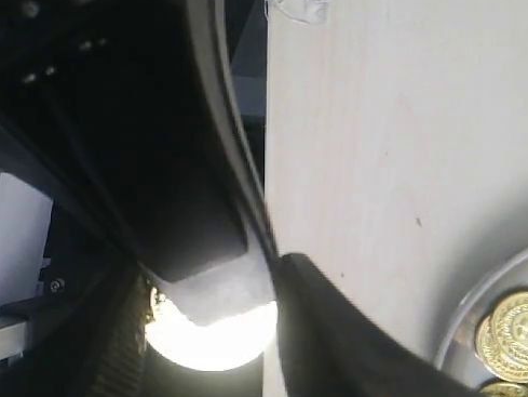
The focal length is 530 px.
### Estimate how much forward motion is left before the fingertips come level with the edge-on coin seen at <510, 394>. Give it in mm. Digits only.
92

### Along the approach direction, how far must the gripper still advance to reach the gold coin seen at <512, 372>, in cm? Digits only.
9.5

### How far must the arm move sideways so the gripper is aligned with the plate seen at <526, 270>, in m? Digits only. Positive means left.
-0.150

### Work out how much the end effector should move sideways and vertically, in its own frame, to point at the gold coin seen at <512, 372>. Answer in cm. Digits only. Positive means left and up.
(-14.3, -11.2)

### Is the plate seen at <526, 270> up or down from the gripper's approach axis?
down

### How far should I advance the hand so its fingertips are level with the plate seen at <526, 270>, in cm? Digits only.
11.3

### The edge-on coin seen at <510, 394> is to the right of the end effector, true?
Yes

